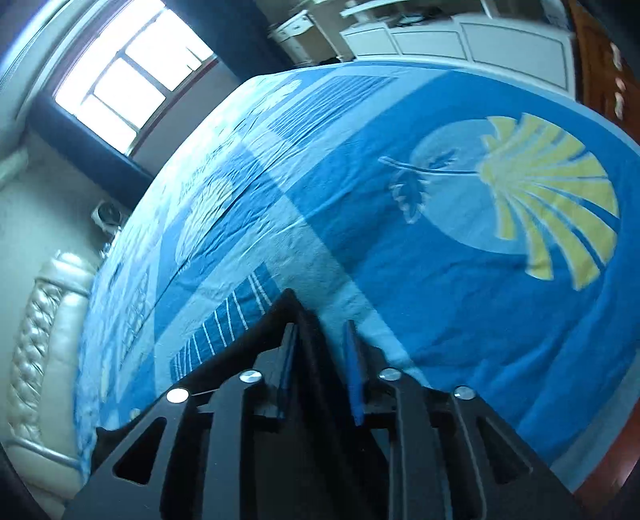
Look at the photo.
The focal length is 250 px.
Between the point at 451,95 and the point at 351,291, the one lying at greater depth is the point at 451,95.
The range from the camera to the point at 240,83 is 79.2 inches.
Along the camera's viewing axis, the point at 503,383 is 2.8 inches out.
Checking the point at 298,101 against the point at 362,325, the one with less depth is the point at 362,325.
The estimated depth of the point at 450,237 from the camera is 4.4 inches.
